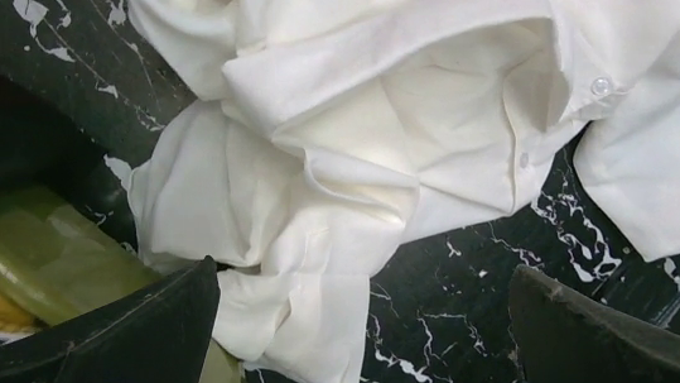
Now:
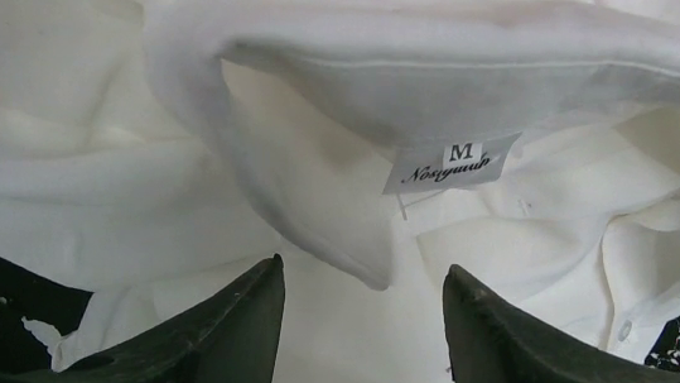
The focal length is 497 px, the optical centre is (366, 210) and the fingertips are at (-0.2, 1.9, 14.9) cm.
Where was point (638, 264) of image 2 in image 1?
[526, 105]
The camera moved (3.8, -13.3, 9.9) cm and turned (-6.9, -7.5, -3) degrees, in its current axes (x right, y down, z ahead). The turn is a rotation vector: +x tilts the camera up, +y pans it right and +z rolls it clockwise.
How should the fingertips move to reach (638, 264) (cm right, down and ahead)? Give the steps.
Same point in image 1: (526, 105)
Lens distortion: small
Corrected for the turn = (526, 105) rotated by (6.9, 7.5, 3) degrees = (616, 44)
Shift in y = 44 - 264 = -220 px
Pixels from centre = 44 - 210 = -166 px
Depth = (focal length * move down - pixels from centre * move ahead) / shift = (497 * (-13.3) - (-166) * 9.9) / (-220) = (-6610.1 - (-1643.4)) / (-220) = -4966.7 / (-220) = 22.6 cm
Right of the camera = (x - centre x) * depth / focal length = (638 - 366) * 22.6 / 497 = 12.4 cm
Down from the camera = (y - centre y) * depth / focal length = (264 - 210) * 22.6 / 497 = 2.5 cm
Offset = (right, down, depth) - fingertips = (12.4, 2.5, 22.6) - (-0.2, 1.9, 14.9) = (12.6, 0.6, 7.7) cm
Is that point where the fingertips would close? no
